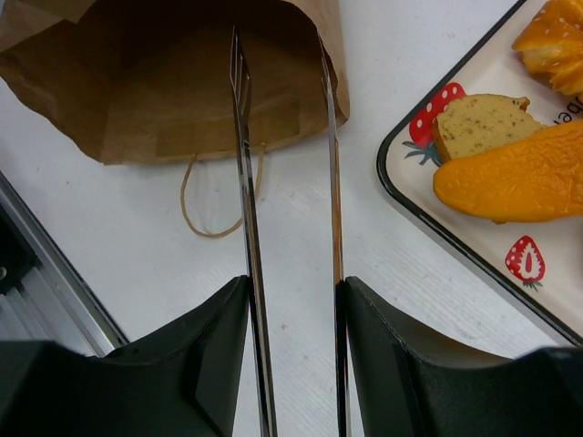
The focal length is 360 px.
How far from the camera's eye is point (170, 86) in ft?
1.28

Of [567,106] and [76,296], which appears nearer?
[567,106]

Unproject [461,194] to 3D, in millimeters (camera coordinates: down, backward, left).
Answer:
(-23, -273, -125)

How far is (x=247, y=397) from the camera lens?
0.31m

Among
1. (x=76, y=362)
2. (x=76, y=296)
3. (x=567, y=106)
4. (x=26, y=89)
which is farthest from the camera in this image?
(x=76, y=296)

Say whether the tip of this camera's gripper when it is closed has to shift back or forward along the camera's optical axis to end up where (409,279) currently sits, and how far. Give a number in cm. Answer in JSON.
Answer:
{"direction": "forward", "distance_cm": 16.1}

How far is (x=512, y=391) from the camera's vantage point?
0.135 feet

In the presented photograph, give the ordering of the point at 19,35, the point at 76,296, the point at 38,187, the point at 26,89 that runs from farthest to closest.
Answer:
the point at 38,187, the point at 76,296, the point at 26,89, the point at 19,35

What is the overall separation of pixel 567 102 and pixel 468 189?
0.15m

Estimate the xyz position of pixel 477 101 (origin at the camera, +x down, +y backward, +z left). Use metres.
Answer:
(-0.108, -0.312, -0.157)

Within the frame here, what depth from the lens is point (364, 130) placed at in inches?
13.92

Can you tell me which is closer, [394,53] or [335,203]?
[335,203]

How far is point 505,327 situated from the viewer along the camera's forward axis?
0.29 m

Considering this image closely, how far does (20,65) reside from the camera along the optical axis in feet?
0.88

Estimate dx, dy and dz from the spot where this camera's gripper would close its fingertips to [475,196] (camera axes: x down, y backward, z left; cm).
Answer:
(-3.9, -11.7, -13.4)

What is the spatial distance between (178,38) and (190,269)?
0.26 metres

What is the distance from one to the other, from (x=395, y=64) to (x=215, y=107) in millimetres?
193

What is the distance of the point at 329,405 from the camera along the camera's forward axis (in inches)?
11.65

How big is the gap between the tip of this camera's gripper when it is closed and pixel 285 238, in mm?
191

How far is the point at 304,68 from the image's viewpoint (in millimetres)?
372

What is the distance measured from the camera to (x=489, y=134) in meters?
0.30

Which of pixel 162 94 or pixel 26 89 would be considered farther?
pixel 162 94

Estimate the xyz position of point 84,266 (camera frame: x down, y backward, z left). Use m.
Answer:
(0.044, -0.374, 0.226)

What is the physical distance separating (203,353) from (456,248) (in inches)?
10.52

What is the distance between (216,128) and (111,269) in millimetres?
181

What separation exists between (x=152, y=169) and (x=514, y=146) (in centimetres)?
34.1

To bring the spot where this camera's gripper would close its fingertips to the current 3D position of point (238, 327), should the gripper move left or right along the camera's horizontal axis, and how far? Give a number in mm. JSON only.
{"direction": "left", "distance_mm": 18}
